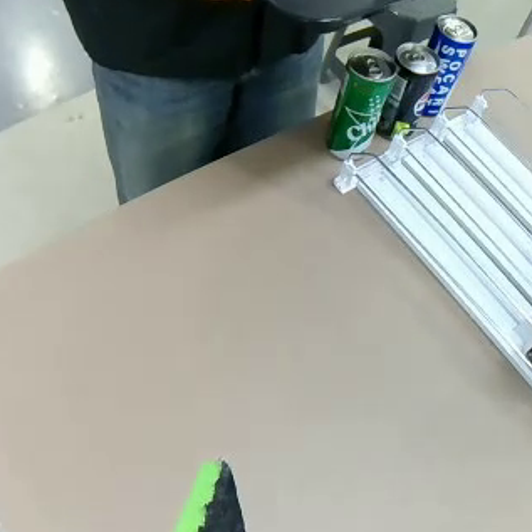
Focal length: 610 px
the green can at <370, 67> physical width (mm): 50
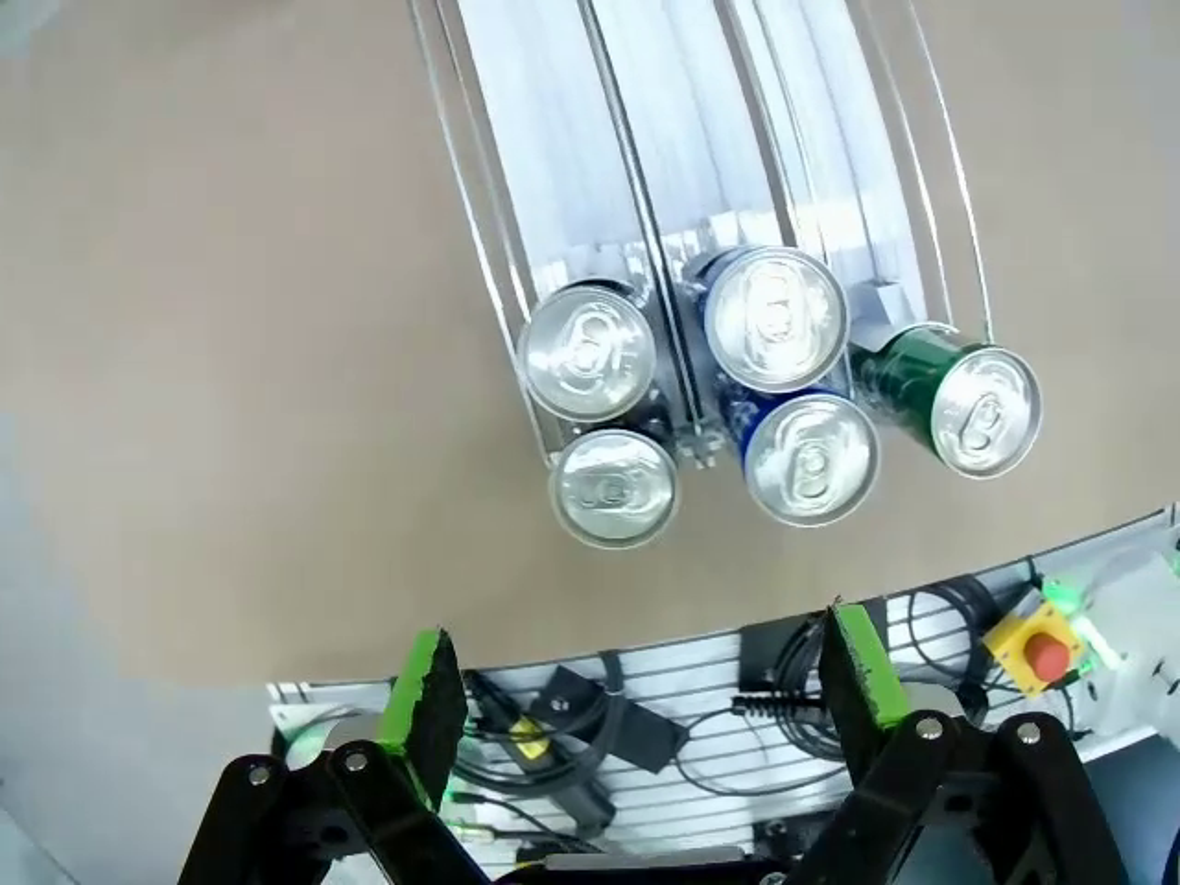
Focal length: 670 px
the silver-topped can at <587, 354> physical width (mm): 52
